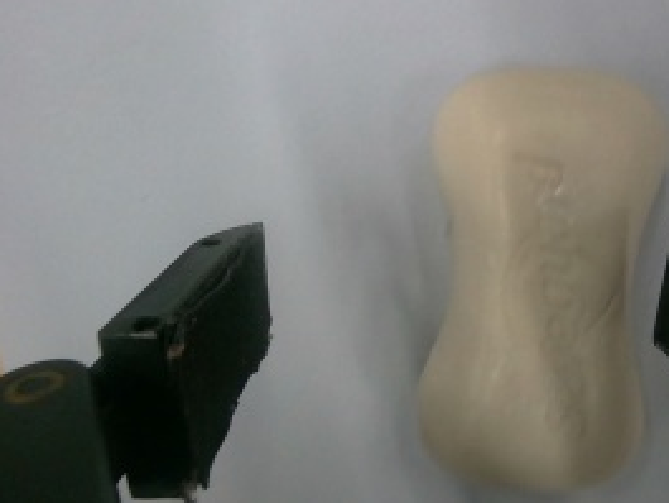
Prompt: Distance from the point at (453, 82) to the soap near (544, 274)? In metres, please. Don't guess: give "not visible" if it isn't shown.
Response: 0.06

